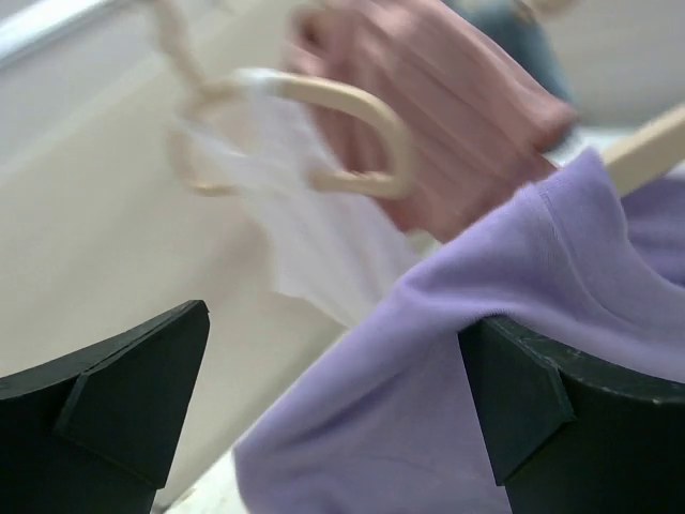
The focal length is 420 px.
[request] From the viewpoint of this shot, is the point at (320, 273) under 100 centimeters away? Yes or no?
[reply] yes
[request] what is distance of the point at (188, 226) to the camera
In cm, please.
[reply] 67.2 centimeters
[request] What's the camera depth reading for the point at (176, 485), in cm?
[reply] 74.8 centimeters
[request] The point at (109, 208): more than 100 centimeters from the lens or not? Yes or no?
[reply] no
